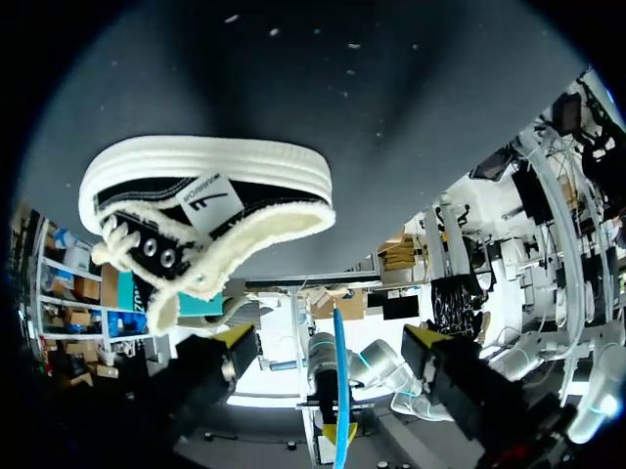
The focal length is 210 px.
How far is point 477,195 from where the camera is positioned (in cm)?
165.7

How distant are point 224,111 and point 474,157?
21.2cm

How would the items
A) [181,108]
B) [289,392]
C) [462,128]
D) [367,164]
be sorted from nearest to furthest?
[181,108], [462,128], [367,164], [289,392]

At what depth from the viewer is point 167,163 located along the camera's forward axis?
3.86 inches

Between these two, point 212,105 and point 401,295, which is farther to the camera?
point 401,295

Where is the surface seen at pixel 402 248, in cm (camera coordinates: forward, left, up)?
(291.2, -112.9, 1.8)

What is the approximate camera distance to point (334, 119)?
11.6 cm

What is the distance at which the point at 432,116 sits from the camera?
10.8 centimetres

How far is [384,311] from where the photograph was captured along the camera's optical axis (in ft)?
10.120

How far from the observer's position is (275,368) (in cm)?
154.1

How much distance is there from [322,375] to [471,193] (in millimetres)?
2099

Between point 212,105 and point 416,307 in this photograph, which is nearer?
point 212,105

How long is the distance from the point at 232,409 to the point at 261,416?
1.751 feet

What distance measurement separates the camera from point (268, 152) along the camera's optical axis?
12.5 centimetres

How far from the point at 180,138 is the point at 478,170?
1.095m

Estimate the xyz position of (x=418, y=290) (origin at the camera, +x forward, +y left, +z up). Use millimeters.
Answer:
(3108, -1511, -674)

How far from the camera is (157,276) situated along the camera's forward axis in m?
0.090

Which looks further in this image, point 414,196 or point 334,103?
point 414,196

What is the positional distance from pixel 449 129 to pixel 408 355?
0.158 meters

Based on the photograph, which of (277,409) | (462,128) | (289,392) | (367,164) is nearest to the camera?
(462,128)

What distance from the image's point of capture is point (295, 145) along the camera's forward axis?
0.449 ft

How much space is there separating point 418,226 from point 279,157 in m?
2.658

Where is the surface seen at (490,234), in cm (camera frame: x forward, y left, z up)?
(280.8, -293.6, 26.8)
